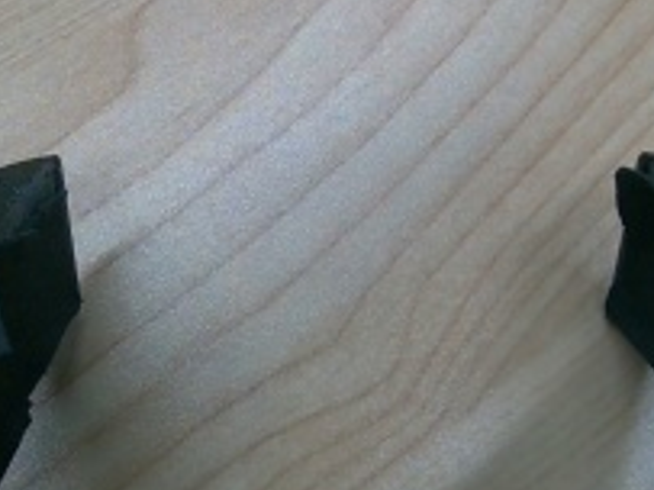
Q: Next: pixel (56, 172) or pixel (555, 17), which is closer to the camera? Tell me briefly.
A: Pixel (56, 172) is closest.
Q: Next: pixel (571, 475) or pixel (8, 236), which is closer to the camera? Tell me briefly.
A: Pixel (8, 236) is closest.
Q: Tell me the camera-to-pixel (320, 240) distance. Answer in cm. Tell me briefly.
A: Roughly 10.4 centimeters from the viewpoint.
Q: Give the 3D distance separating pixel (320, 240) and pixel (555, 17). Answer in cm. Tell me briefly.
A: Straight line: 5.9 centimeters.
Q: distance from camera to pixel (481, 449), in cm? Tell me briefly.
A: 9.4 centimeters from the camera.
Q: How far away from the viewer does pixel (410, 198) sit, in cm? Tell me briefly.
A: It's about 10.7 centimeters away.
